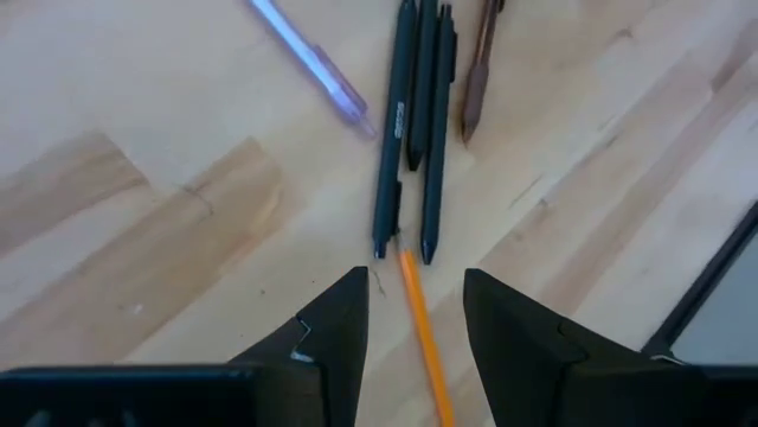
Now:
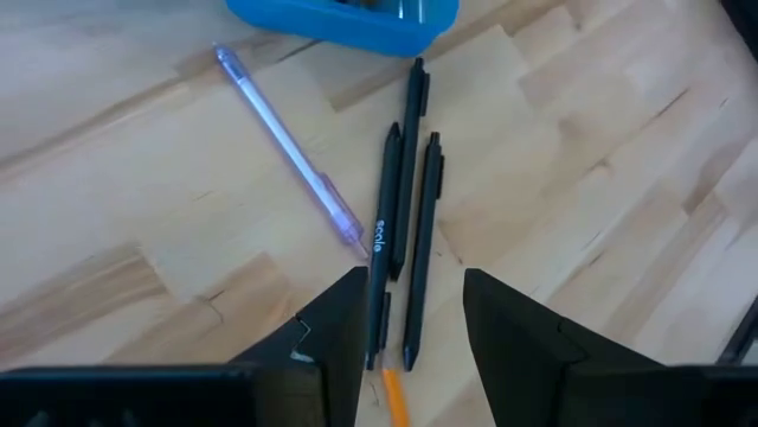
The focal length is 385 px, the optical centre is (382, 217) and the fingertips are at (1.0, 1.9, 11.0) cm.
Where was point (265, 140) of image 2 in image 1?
[243, 7]
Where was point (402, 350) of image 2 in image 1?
[419, 240]
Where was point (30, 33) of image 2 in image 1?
out of view
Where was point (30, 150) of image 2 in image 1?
out of view
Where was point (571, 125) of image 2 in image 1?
out of view
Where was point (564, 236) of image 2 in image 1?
[581, 116]
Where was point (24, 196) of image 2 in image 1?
out of view
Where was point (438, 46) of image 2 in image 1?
out of view
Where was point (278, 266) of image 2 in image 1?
[268, 152]
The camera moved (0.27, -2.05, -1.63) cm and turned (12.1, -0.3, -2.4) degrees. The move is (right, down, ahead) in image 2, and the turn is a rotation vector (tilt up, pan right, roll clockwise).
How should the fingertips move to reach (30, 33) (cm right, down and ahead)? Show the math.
Same point in image 1: out of view, so can't triangulate
Depth ≈ 18.6 cm
Right of the camera ≈ -17.2 cm
Down from the camera ≈ -9.0 cm
Offset = (right, down, depth) - fingertips = (-17.2, -9.0, 18.6) - (1.0, 1.9, 11.0) = (-18.2, -10.9, 7.6) cm
Between the fingers? no
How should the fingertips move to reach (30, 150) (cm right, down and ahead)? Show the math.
Same point in image 1: out of view, so can't triangulate
Depth ≈ 17.8 cm
Right of the camera ≈ -16.5 cm
Down from the camera ≈ -3.1 cm
Offset = (right, down, depth) - fingertips = (-16.5, -3.1, 17.8) - (1.0, 1.9, 11.0) = (-17.5, -5.0, 6.8) cm
Between the fingers? no
